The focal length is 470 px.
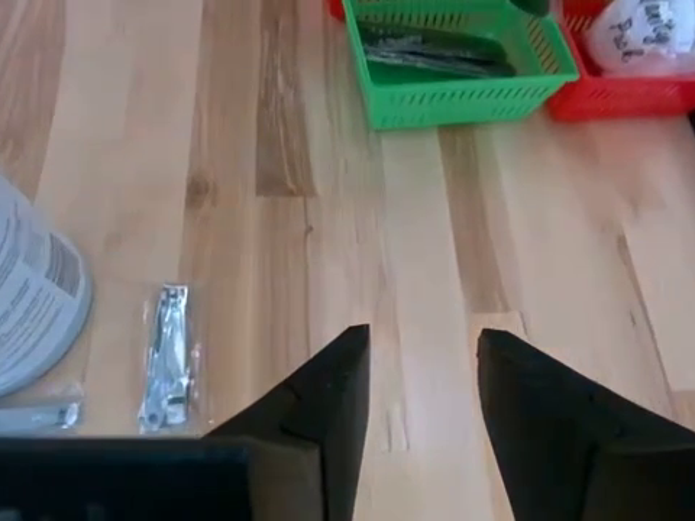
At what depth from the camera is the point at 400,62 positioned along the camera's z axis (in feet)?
1.16

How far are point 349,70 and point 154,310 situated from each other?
225 mm

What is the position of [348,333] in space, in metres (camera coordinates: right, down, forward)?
(0.000, 0.016, 0.100)

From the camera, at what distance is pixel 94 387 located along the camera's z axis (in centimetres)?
26.0

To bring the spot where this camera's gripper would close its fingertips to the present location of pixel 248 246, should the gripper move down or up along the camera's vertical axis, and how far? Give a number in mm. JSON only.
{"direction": "up", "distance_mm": 28}

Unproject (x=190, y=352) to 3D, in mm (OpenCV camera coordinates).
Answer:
(-88, 52, 271)

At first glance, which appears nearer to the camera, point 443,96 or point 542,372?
point 542,372

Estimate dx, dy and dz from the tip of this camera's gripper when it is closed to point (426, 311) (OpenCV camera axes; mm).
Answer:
(32, 13, 186)

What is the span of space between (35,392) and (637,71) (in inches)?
17.80

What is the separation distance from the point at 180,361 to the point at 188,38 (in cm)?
24.3

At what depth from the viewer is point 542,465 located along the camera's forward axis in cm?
7.0

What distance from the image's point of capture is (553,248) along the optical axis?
32.1 cm

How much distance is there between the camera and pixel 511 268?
312mm

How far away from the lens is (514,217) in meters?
0.33

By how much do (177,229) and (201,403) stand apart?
0.11 meters

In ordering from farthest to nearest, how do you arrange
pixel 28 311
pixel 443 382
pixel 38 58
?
pixel 38 58
pixel 443 382
pixel 28 311

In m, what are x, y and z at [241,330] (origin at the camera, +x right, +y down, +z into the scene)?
(-0.062, 0.041, 0.279)

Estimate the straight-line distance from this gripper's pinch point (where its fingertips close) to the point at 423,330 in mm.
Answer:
185

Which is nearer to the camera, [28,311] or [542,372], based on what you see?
[542,372]

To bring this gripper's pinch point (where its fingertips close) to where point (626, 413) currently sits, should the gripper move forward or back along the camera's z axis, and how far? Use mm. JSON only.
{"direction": "back", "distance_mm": 46}

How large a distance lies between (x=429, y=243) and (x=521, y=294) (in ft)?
0.23

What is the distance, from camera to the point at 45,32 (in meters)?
0.35

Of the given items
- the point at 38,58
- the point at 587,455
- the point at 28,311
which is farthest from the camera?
the point at 38,58

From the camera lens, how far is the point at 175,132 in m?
0.33

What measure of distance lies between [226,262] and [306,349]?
73mm

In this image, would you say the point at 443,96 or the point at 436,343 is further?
the point at 443,96

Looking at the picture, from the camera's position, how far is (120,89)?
0.34m
